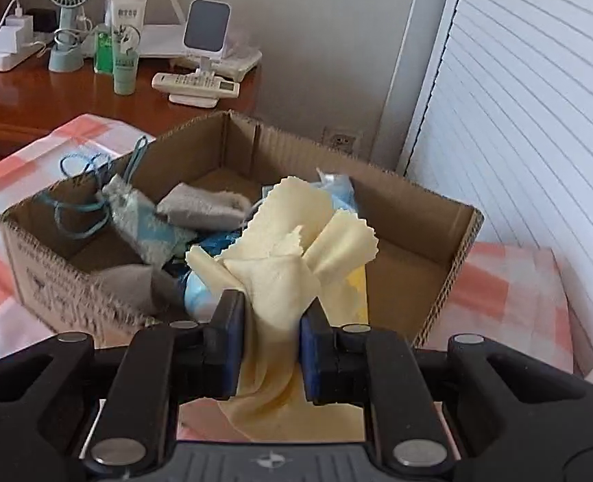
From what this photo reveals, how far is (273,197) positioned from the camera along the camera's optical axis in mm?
176

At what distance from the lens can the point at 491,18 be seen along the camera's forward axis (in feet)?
2.27

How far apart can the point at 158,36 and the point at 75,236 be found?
626 millimetres

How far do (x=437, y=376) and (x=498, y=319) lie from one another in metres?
0.34

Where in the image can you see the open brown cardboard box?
[453, 264]

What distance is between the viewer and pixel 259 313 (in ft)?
0.42

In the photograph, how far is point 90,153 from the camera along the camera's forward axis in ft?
1.62

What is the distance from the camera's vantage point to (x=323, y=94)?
103.5 centimetres

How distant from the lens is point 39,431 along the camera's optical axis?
0.06 meters

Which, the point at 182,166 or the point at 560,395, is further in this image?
the point at 182,166

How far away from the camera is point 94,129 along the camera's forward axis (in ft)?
1.75

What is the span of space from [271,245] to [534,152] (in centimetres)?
50.5

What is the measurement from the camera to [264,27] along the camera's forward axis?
943 mm

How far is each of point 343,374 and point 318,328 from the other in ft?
0.05

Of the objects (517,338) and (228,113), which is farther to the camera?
(228,113)

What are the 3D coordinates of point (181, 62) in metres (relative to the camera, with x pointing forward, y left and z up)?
(0.845, 0.202, 0.312)

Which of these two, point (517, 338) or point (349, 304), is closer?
point (349, 304)

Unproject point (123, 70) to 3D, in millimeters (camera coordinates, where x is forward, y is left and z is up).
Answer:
(712, 262, 255)
